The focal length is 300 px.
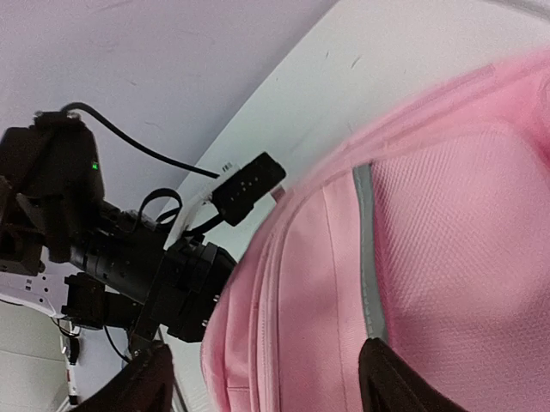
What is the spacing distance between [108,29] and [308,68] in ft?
1.035

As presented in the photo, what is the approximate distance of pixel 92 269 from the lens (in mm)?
177

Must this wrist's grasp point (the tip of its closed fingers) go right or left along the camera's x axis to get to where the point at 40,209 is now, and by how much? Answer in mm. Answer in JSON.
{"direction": "left", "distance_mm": 121}

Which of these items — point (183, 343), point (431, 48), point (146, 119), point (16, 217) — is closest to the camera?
point (16, 217)

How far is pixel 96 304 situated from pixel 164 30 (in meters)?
0.442

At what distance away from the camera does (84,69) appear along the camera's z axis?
36.1 centimetres

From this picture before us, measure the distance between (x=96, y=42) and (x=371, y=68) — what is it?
0.398 m

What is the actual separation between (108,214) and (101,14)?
0.344 meters

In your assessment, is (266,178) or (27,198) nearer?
(27,198)

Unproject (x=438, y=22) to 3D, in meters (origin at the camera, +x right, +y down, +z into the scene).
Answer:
(0.226, -0.245, 0.296)

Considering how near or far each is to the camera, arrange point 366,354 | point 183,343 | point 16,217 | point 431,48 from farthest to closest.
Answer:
1. point 183,343
2. point 431,48
3. point 16,217
4. point 366,354

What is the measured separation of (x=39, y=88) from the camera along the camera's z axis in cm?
33.7

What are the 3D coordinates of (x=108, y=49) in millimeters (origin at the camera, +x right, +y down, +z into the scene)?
(-242, -239, 360)

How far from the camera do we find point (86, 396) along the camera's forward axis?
1.797ft

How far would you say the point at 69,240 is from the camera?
15.9 cm

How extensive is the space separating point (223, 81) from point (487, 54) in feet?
1.346

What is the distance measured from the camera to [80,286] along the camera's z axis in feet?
1.273

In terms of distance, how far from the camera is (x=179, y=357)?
394mm

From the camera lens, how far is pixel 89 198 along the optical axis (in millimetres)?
148

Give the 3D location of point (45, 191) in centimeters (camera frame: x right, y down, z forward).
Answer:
(-10.9, -0.7, 11.7)

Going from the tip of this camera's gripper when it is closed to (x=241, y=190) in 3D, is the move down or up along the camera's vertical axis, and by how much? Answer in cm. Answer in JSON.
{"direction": "up", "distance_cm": 6.2}

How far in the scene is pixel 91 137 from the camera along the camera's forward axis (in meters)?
0.138

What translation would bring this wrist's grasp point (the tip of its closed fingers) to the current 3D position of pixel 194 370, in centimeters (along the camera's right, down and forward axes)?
(-10.7, 17.9, 27.2)

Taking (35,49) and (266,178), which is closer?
(266,178)

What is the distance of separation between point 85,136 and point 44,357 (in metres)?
1.785

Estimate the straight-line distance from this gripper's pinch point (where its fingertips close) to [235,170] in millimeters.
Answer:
124
